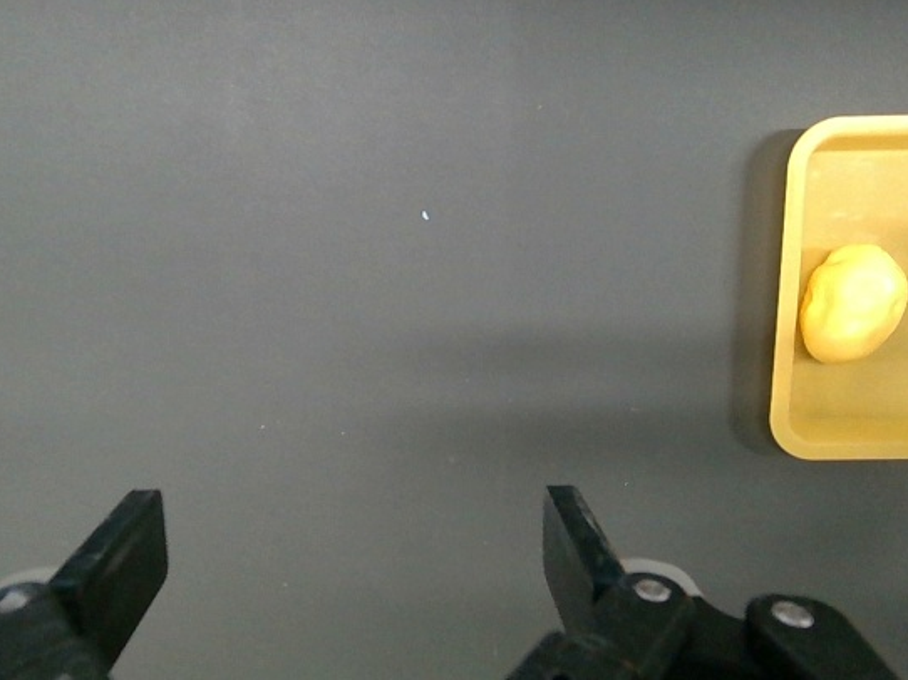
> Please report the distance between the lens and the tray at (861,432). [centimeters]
51.9 cm
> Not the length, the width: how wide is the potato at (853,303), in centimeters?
8.7 cm
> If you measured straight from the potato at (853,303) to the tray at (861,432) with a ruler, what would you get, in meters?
0.130 m
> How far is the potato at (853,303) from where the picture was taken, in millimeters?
461 mm
